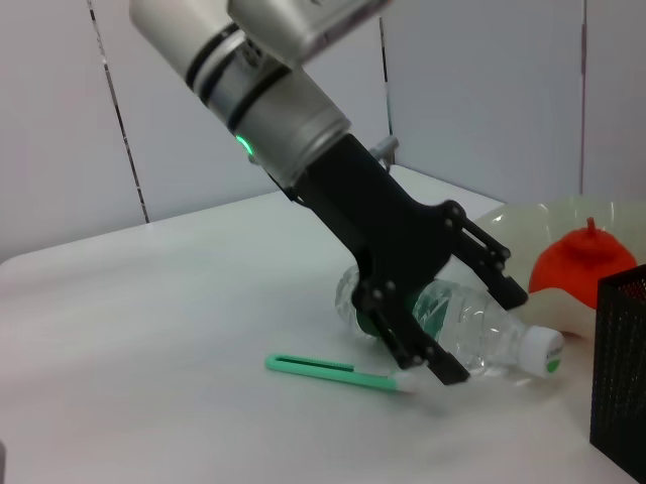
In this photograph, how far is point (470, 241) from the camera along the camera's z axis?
37.9 centimetres

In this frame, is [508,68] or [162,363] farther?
[508,68]

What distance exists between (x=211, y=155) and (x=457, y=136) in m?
0.355

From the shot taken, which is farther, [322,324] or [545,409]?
[322,324]

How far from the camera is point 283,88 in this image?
33.8cm

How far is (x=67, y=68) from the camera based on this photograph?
0.791 metres

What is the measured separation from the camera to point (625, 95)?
0.567 meters

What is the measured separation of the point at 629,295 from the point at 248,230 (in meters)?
0.555

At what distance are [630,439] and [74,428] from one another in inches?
14.62

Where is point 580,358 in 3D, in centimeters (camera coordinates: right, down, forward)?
(18.5, 8.5, 45.5)

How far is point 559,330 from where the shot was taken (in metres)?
0.477

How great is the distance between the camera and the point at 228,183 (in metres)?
0.924

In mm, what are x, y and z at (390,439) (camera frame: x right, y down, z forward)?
(39, 127, 398)

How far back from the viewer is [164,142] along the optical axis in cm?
87.0

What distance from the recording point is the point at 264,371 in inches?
19.30

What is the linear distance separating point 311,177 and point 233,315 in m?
0.282
